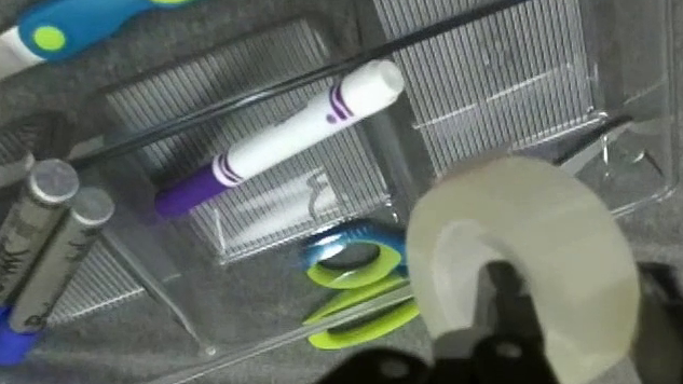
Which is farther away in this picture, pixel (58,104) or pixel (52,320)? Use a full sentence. Of pixel (58,104) and pixel (52,320), the one with the larger depth is pixel (52,320).
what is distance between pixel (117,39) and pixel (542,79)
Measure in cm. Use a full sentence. The straight-line distance between pixel (117,39) and pixel (542,79) is 18.1 cm.
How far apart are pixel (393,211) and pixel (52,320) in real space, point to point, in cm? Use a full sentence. A straight line from pixel (393,211) to pixel (52,320) would be 17.8 cm long.
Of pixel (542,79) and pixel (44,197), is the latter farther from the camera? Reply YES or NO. NO
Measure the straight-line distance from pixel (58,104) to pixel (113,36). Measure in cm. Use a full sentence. Taking depth into account, pixel (58,104) and pixel (113,36) are 3.9 cm apart.
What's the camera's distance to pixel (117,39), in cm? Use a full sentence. Pixel (117,39) is at a depth of 31.4 cm.
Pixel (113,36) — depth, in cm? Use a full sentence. From where the picture was taken, pixel (113,36) is about 31.3 cm away.
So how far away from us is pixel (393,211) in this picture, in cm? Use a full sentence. Pixel (393,211) has a depth from the camera of 40.4 cm.
